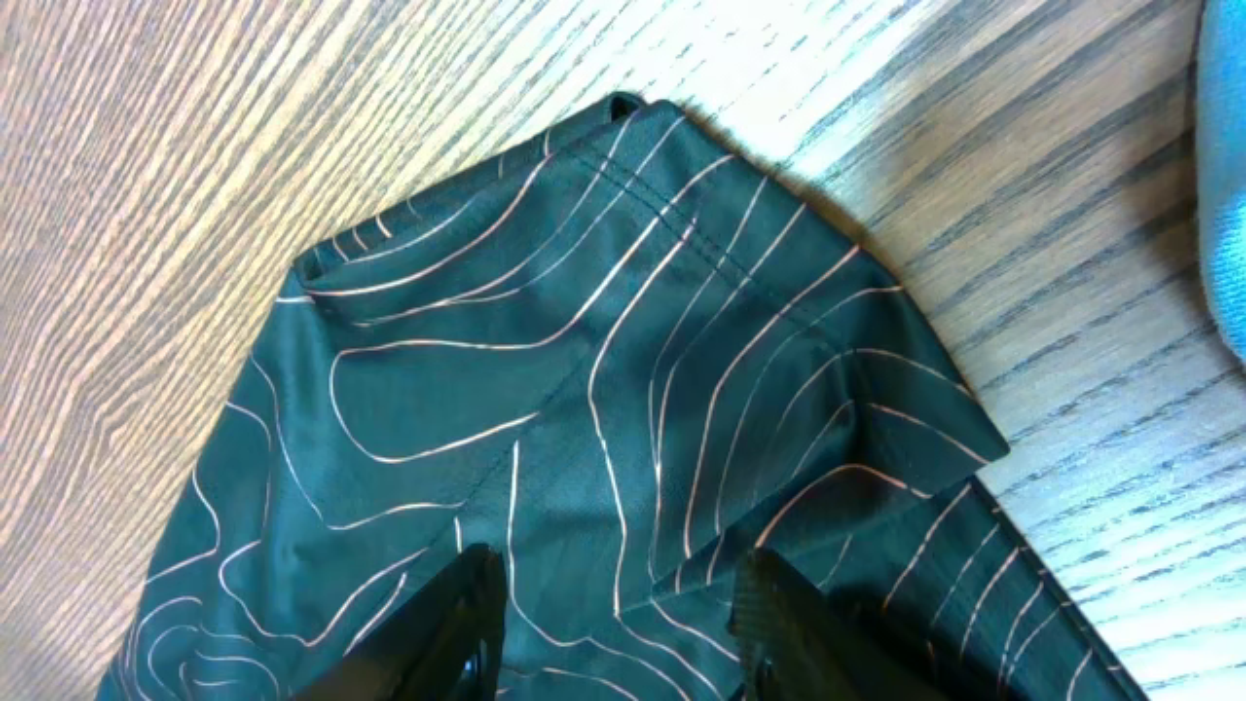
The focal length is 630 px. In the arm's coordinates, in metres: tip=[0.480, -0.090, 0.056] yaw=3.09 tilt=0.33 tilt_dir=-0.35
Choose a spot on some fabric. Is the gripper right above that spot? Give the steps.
Fabric: pixel (594, 370)
Where the gripper would land: (695, 423)
Gap right in the picture ≈ -0.025 m
Gap up in the picture ≈ 0.009 m
Picture right, in the arm's axes = (cos(yaw), sin(yaw)) = (cos(3.09), sin(3.09)) = (-0.999, 0.052)
Picture up, in the arm's axes = (-sin(yaw), cos(yaw)) = (-0.052, -0.999)
Move = gap right * picture right + gap up * picture up = -0.025 * (-0.999, 0.052) + 0.009 * (-0.052, -0.999) = (0.025, -0.010) m
Goal = tip + move = (0.480, -0.090) + (0.025, -0.010) = (0.505, -0.100) m
Length of the move = sqrt(0.025^2 + (-0.010)^2) = 0.027 m
Lined up (within 0.02 m)? 0.027 >= 0.02, so no
